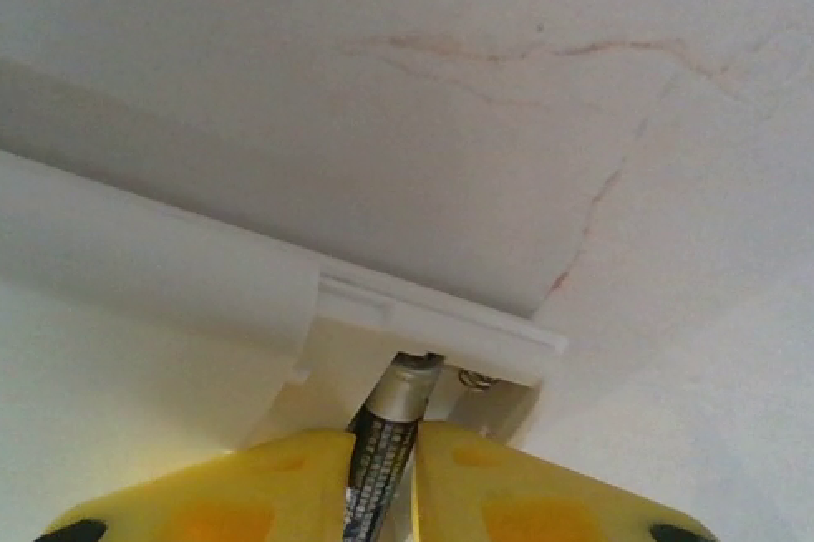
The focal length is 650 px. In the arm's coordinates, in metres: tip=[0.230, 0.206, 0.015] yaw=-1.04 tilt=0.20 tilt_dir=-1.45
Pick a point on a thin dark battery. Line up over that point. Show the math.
Thin dark battery: at (390, 421)
Going straight down, the gripper lands at: (375, 451)
Error right in the image ≈ 0.001 m
Error up in the image ≈ 0.011 m
Image right, in the arm's axes = (cos(yaw), sin(yaw)) = (cos(-1.04), sin(-1.04)) = (0.506, -0.862)
Image up, in the arm's axes = (-sin(yaw), cos(yaw)) = (0.862, 0.506)
Move = error right × image right + error up × image up = 0.001 × (0.506, -0.862) + 0.011 × (0.862, 0.506) = (0.010, 0.005) m
New position = tip + move = (0.230, 0.206) + (0.010, 0.005) = (0.240, 0.211) m
Length of the move = √(0.010² + 0.005²) = 0.011 m
Lined up before the move (within 0.02 m)? 0.011 < 0.02, so yes
